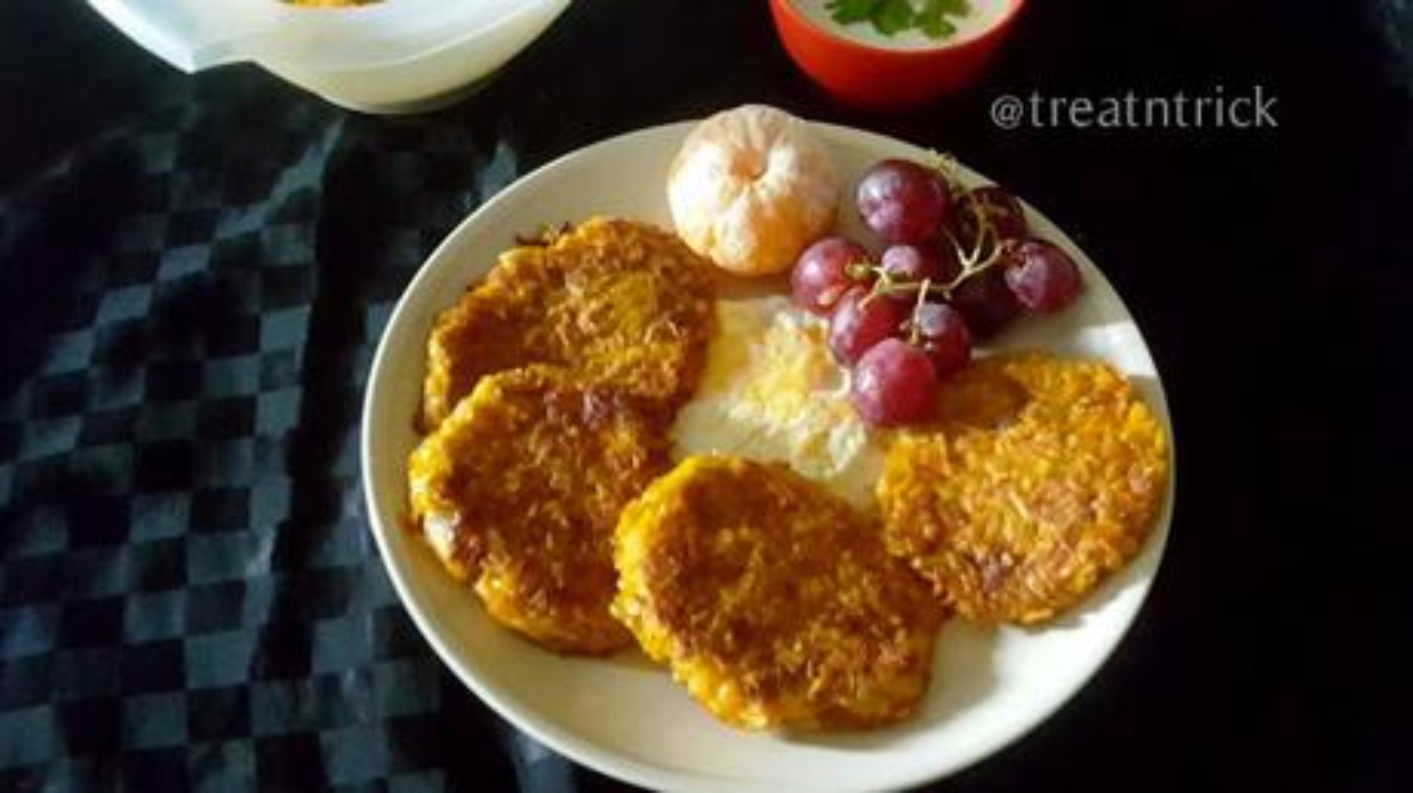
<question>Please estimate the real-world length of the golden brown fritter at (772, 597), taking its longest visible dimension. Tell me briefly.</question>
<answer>I make the golden brown fritter at (772, 597) about 0.099 metres.</answer>
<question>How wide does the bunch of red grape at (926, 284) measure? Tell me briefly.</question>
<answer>I'd estimate 0.073 metres.</answer>
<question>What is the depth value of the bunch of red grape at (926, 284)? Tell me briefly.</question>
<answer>It's roughly 0.683 metres from the lens.</answer>
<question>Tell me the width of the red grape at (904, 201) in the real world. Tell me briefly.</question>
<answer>0.025 metres wide.</answer>
